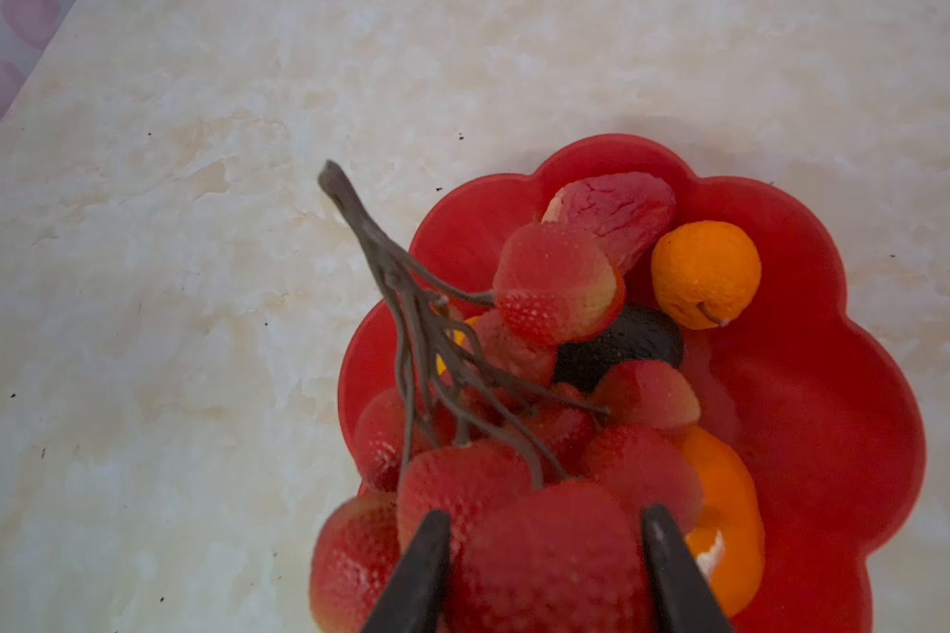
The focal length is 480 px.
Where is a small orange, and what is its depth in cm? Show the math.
Pixel: (704, 264)
Endpoints: (652, 282), (760, 266)
Size in pixels = √((760 - 652)² + (282 - 266)²) = 109 px
Real size ≈ 4.9 cm
Depth = focal length · real size / size in pixels = 480 · 4.9 / 109 = 21.6 cm
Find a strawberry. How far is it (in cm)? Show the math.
Pixel: (546, 620)
Endpoints: (449, 585), (648, 585)
Size in pixels = 648 - 449 = 199 px
Real size ≈ 2.9 cm
Depth = focal length · real size / size in pixels = 480 · 2.9 / 199 = 7.0 cm
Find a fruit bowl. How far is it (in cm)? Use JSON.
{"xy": [804, 392], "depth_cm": 22.2}
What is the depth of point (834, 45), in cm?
30.9
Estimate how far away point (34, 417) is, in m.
0.334
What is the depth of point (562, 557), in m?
0.069
